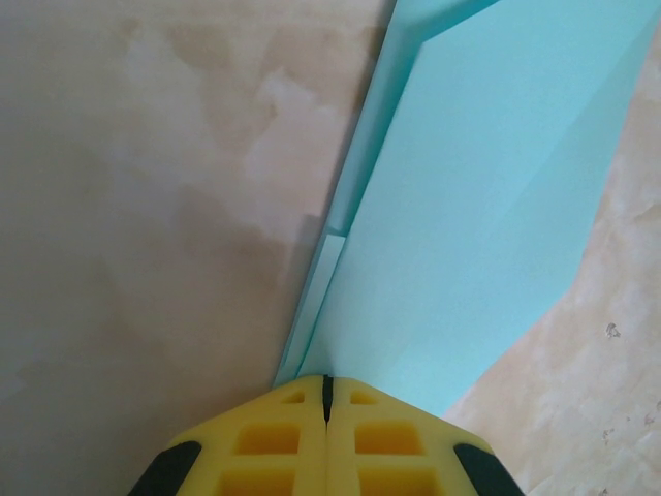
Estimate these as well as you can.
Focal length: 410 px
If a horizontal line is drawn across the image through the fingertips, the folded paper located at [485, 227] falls above it.
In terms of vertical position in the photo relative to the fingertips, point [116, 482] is further down.
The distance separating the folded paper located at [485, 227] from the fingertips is 5.9 cm.
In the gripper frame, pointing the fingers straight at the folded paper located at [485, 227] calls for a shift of 4.1 cm to the right and 3.2 cm up.
